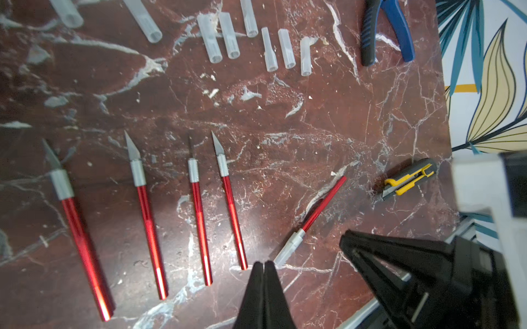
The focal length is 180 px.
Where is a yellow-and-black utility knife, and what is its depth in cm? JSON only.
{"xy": [420, 172], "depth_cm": 31.6}
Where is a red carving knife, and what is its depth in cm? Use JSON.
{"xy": [138, 173], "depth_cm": 15.3}
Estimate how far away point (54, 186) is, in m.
0.136
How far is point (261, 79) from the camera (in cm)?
20.9
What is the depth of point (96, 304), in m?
0.145
